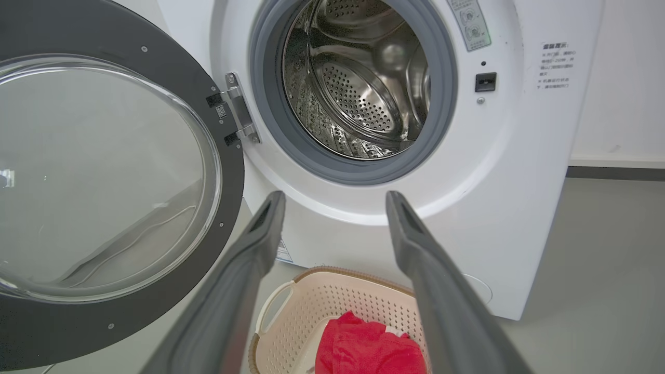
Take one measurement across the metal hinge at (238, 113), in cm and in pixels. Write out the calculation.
Actual span: about 12.0 cm
Edges: (225, 77), (248, 138)
Span in the image = sqrt((248 - 225)^2 + (138 - 77)^2) = 65 px
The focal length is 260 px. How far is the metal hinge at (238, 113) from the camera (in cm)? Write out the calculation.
Distance = focal length * actual span / span in the image = 260 * 12.0 / 65 = 48.0 cm
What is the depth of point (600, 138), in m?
0.738
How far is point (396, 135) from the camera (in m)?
0.808
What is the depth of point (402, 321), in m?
0.504
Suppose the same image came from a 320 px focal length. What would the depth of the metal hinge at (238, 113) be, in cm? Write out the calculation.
Distance = focal length * actual span / span in the image = 320 * 12.0 / 65 = 59.1 cm
